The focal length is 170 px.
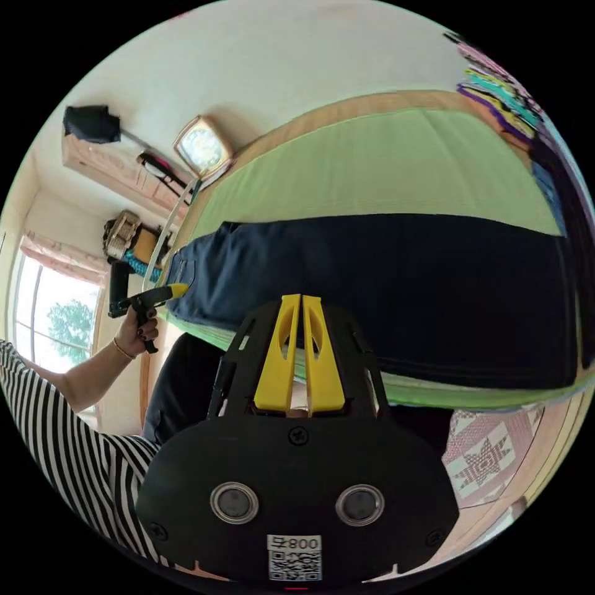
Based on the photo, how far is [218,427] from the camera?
0.04m

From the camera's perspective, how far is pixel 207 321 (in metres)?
0.37

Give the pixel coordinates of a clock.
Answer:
(201,149)

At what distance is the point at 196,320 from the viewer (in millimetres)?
397

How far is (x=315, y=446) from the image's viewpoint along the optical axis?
4.2cm

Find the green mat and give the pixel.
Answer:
(385, 167)

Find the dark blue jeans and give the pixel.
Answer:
(385, 292)
